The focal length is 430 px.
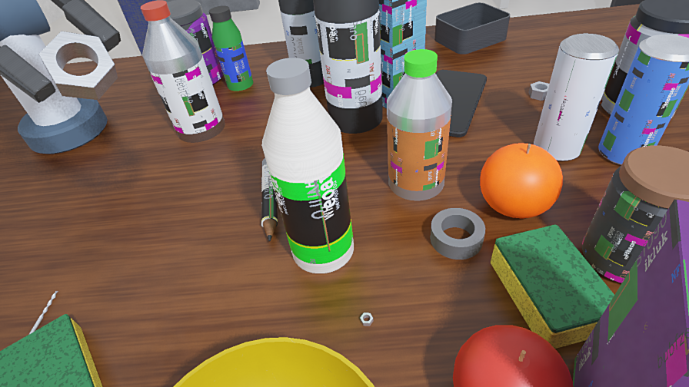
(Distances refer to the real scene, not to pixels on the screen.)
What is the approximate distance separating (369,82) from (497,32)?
0.320 m

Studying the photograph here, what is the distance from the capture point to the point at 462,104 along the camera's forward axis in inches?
23.18

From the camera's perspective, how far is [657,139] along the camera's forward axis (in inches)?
17.93

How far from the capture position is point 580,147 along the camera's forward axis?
1.589 ft

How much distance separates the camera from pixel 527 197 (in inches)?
15.66

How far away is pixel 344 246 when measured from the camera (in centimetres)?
40.4

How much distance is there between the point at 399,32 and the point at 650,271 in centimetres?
40.3

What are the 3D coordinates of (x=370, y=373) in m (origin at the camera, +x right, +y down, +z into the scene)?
(0.021, 0.144, 0.339)

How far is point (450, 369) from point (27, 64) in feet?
1.138

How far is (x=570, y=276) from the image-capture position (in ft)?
1.137

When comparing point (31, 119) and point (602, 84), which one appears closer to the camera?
point (602, 84)

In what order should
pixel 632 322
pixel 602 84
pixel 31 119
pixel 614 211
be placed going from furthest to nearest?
pixel 31 119, pixel 602 84, pixel 614 211, pixel 632 322

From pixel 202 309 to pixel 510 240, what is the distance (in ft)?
0.945

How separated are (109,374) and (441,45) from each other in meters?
0.672

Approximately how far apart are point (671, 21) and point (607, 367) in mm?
398

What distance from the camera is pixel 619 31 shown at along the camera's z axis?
72.2cm

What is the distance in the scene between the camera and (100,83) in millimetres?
243

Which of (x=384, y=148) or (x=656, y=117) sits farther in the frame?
(x=384, y=148)

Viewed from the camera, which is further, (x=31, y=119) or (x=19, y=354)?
(x=31, y=119)

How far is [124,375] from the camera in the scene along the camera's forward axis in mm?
356

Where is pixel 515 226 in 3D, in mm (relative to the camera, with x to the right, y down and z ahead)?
(175, 34, 434)

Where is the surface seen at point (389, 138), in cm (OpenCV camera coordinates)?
(4.7, -5.7, 44.3)

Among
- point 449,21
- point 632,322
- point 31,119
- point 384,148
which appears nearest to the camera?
point 632,322
